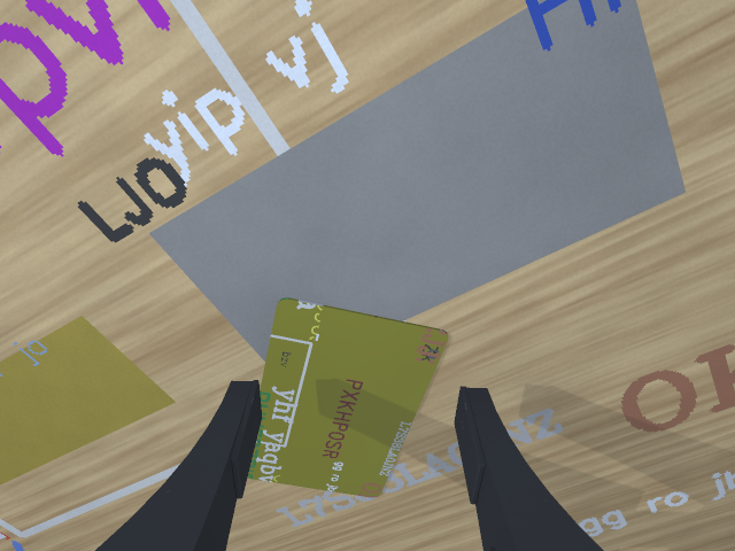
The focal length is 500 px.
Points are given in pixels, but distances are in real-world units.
Any idea how far the spot at pixel (489,78) is from the spot at pixel (285,351)? A rough figure will do. Reply in plain English.
Answer:
Between the spot at pixel (489,78) and the spot at pixel (285,351), the distance is 10 centimetres.
How far into the scene is the card seen at (340,396), counting from the camera? A rough figure will do. Reply in plain English.
Answer:
Relative to the camera, the card seen at (340,396) sits at a depth of 17 centimetres.
Along the viewing direction, how far away is the spot at pixel (489,78)? A rough figure will do. Reply in plain English.
Answer:
In camera coordinates, the spot at pixel (489,78) has a depth of 12 centimetres.
How much distance separates the camera from the spot at pixel (83,254)? A rough figure will do. Reply in plain English.
Answer:
The spot at pixel (83,254) sits 14 centimetres from the camera.
